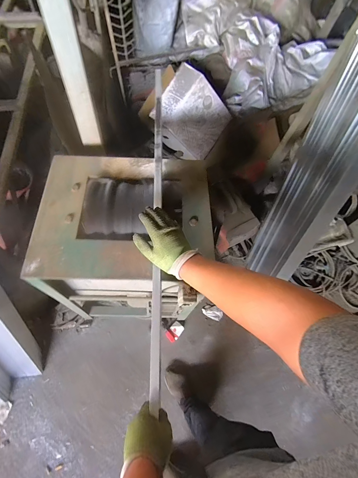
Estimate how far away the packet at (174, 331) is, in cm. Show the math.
Edge pixels: (182, 323), (168, 339)
True size ≈ 12.1 cm
Apparent size = √((182 - 168)² + (339 - 323)²) = 21 px
Focal length ≈ 230 px
Depth = focal length · true size / apparent size = 230 · 12.1 / 21 = 132.5 cm
